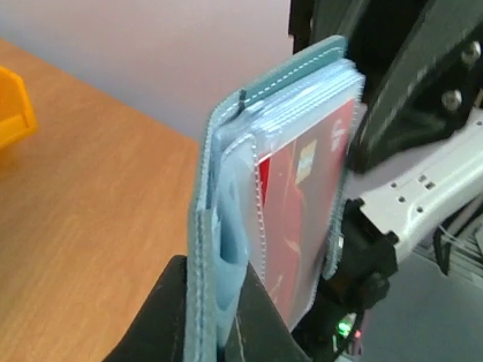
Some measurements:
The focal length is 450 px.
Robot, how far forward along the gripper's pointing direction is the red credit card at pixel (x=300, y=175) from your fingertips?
2.4 centimeters

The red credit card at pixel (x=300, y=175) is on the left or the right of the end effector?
right

